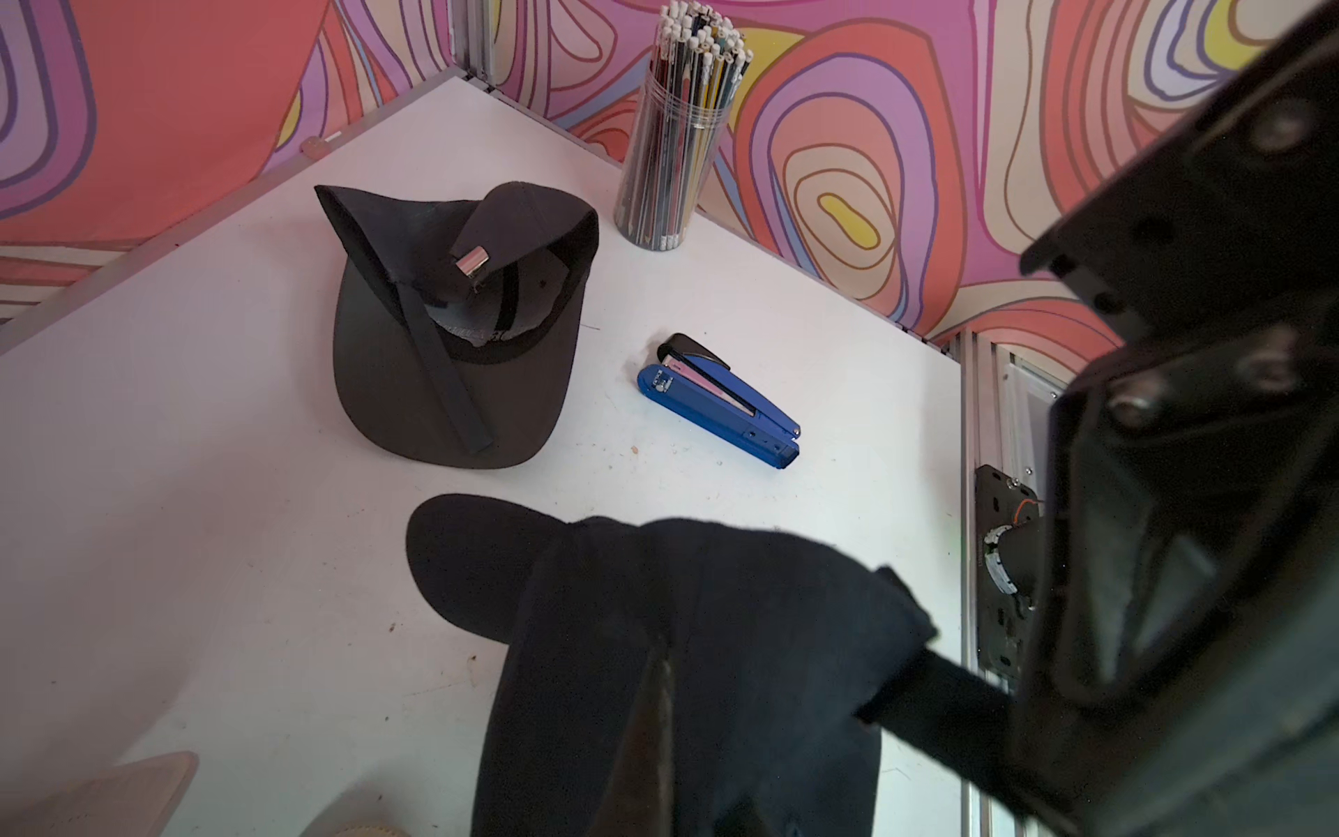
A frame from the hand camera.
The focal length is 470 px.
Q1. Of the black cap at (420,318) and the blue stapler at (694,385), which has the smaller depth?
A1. The black cap.

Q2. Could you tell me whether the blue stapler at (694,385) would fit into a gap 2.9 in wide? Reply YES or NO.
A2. YES.

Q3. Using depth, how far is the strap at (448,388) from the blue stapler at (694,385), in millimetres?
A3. About 197 mm.

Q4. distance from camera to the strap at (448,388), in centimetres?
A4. About 34.8 cm.

